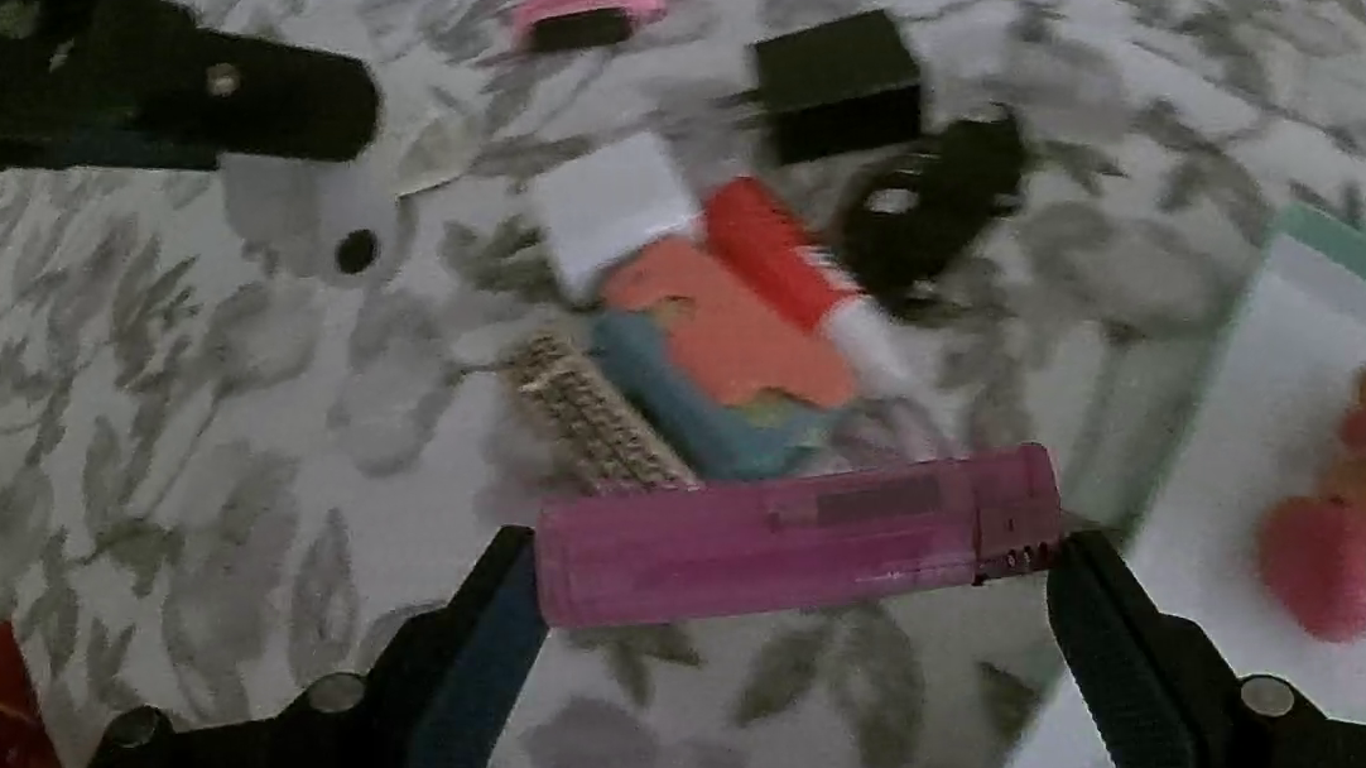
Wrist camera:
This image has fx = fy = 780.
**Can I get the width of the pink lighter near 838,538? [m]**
0.019 m

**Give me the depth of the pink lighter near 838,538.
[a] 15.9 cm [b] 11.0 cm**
b

